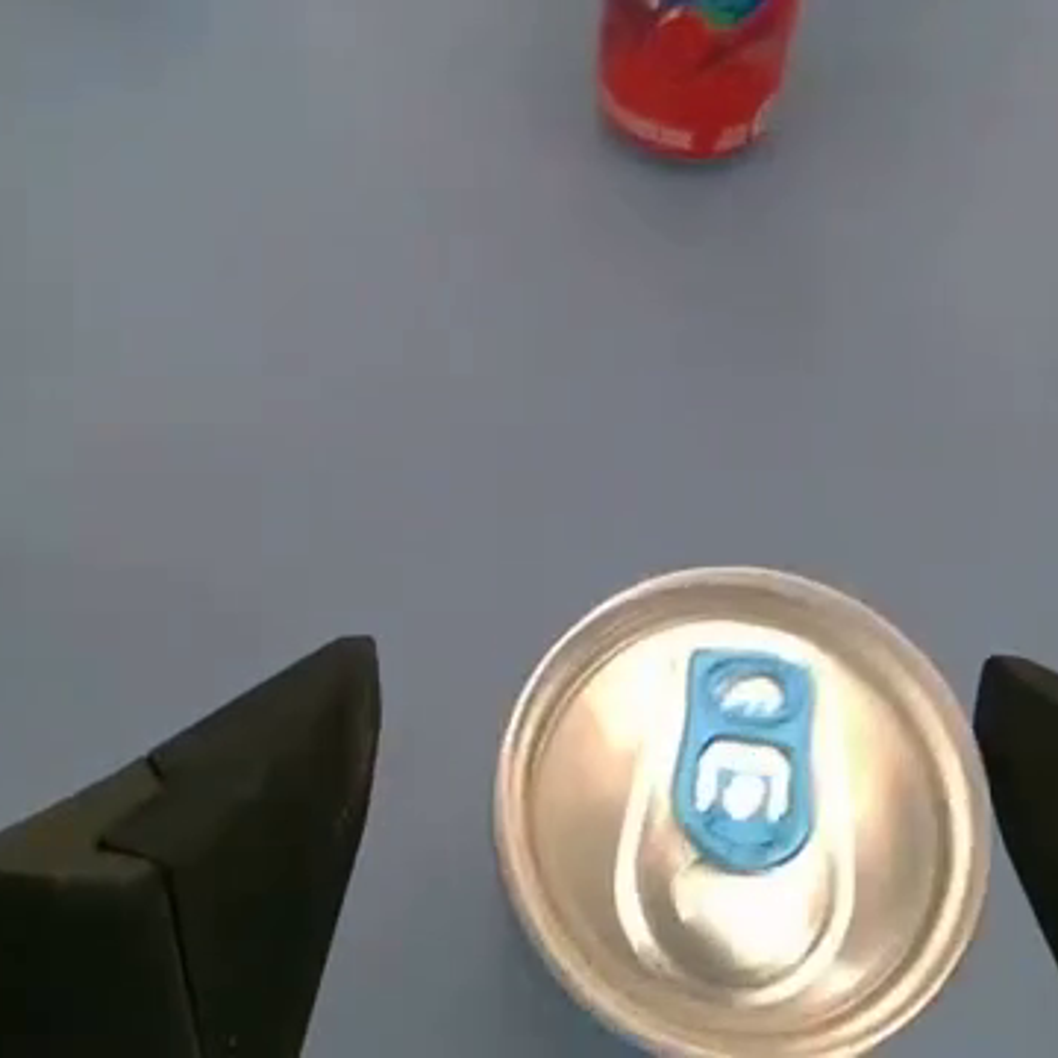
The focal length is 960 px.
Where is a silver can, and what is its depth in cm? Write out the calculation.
Pixel: (745, 803)
Endpoints: (495, 812), (985, 812)
Apparent size = 985 - 495 = 490 px
True size ≈ 5.2 cm
Depth = focal length · true size / apparent size = 960 · 5.2 / 490 = 10.2 cm
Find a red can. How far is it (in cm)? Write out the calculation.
Pixel: (692, 54)
Endpoints: (601, 79), (780, 79)
Apparent size = 780 - 601 = 179 px
True size ≈ 6.1 cm
Depth = focal length · true size / apparent size = 960 · 6.1 / 179 = 32.7 cm
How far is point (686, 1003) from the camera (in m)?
0.090
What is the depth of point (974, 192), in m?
0.347
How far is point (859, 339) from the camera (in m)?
0.309
